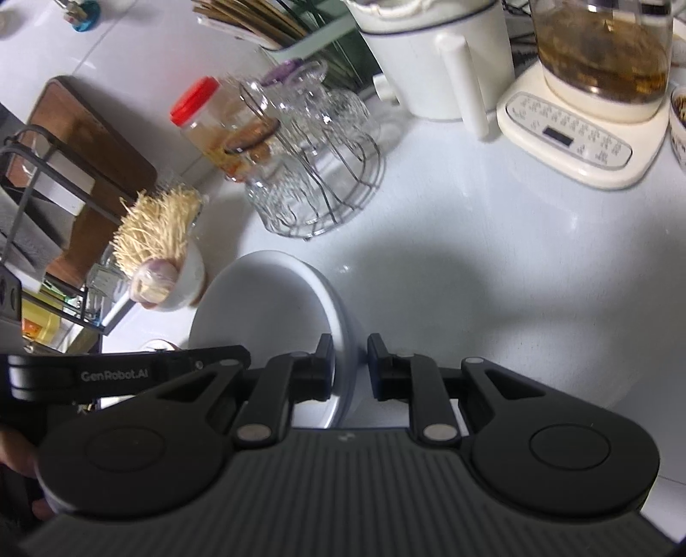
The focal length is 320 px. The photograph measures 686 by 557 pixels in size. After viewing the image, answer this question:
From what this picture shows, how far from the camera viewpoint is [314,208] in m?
0.344

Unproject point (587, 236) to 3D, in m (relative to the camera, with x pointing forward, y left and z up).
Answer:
(0.216, -0.207, 0.025)

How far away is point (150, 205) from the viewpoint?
382 millimetres

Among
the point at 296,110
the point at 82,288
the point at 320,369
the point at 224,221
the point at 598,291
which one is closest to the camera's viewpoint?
the point at 320,369

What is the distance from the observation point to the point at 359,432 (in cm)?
5.7

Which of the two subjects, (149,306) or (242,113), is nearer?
(242,113)

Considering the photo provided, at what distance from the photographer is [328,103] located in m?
0.303

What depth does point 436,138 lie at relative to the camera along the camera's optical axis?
343mm

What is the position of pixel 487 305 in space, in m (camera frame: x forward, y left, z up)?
(0.239, -0.113, -0.032)

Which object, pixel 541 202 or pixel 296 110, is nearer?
pixel 541 202

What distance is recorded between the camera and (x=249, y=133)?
273mm

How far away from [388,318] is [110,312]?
0.576m

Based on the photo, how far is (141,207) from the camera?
1.227 feet

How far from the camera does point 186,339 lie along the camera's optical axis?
15.46 inches

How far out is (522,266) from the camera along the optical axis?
9.34 inches

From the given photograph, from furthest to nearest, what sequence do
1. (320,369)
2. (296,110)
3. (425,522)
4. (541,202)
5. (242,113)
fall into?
(242,113), (296,110), (541,202), (320,369), (425,522)

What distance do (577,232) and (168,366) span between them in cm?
31.1

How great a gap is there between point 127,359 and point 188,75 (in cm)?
48.3

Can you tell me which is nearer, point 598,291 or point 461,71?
point 598,291

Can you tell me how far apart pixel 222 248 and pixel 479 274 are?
1.140 feet

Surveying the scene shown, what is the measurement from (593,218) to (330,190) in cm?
26.9

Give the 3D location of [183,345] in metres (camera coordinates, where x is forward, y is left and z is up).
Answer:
(0.391, 0.228, -0.111)

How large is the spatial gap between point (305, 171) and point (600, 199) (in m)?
0.291
